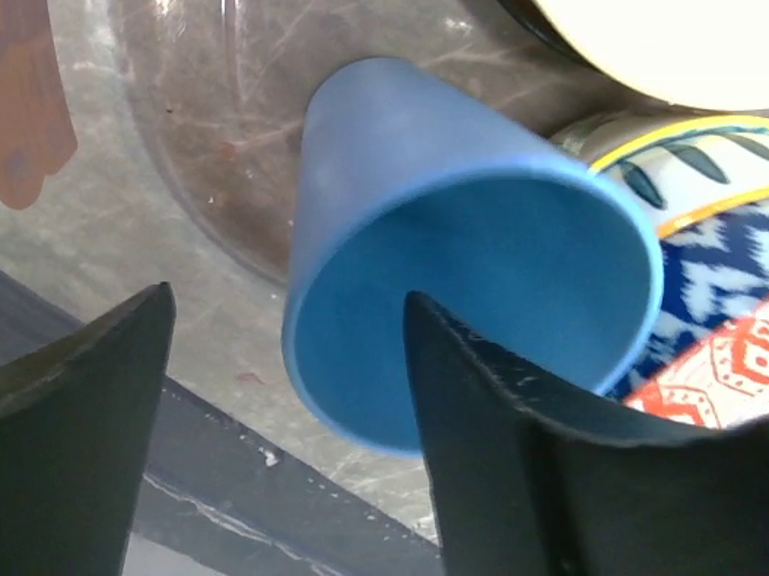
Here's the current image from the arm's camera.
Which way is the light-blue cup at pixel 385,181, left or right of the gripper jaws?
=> right
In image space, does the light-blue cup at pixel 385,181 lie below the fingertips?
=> no
